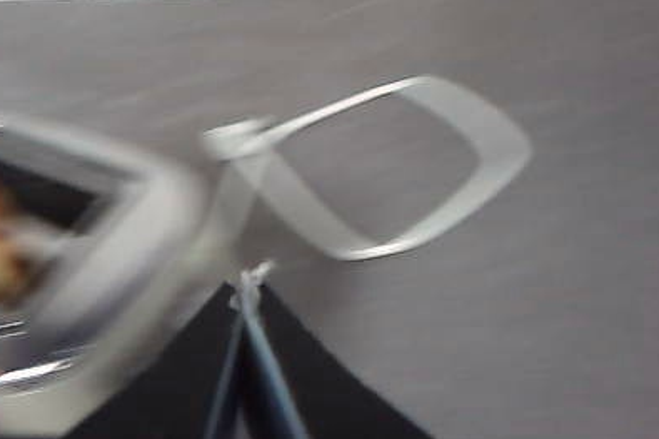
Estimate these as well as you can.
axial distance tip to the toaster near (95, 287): 22 centimetres
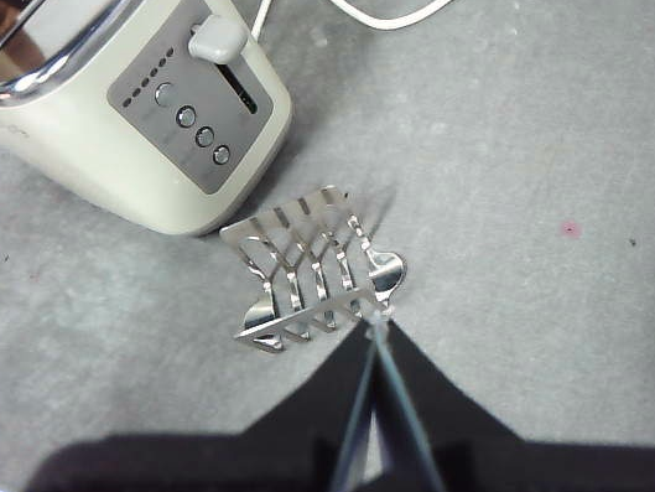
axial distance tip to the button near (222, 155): 25 centimetres
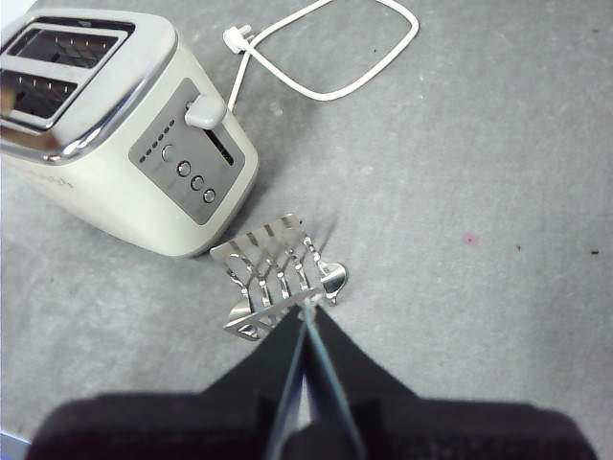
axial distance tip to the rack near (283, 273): 25 centimetres
